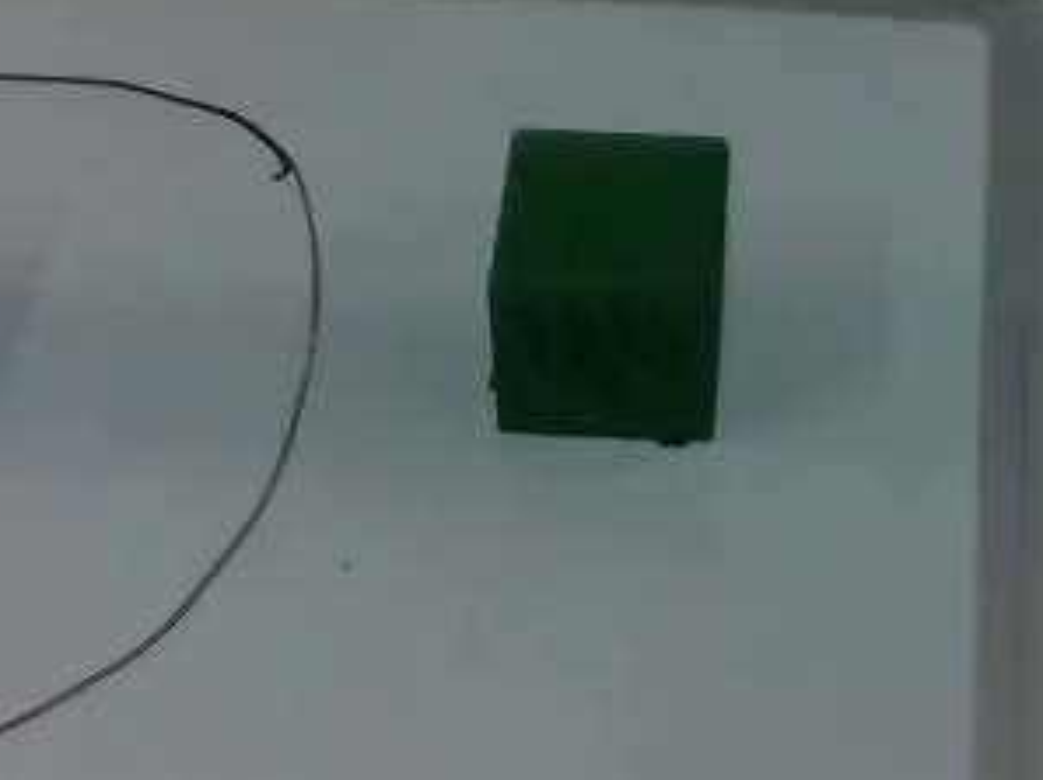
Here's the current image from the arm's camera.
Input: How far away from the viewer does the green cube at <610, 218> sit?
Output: The green cube at <610, 218> sits about 44.9 centimetres away.
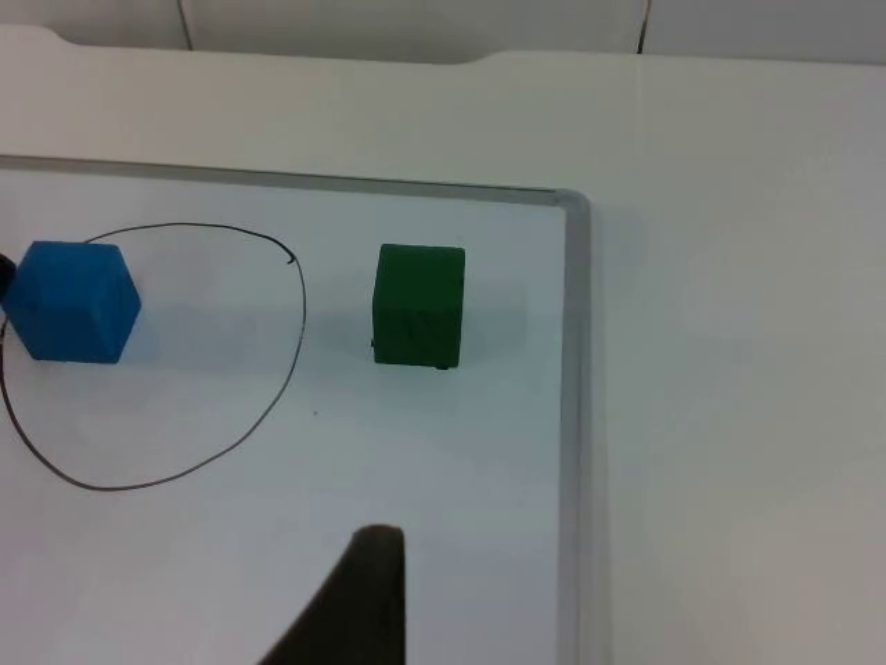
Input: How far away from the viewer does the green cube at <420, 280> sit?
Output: The green cube at <420, 280> sits about 45.8 centimetres away.
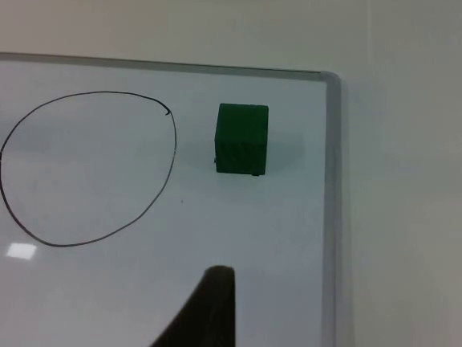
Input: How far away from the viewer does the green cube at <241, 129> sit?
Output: The green cube at <241, 129> sits about 45.4 centimetres away.
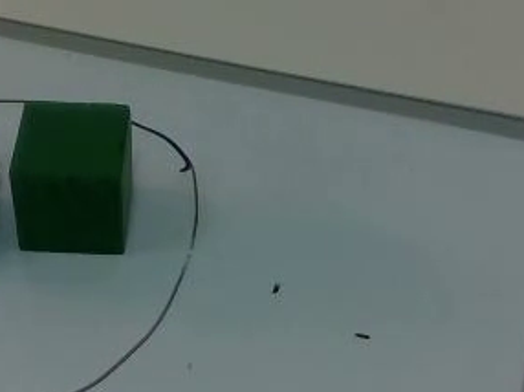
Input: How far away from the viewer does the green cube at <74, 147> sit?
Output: The green cube at <74, 147> sits about 48.3 centimetres away.
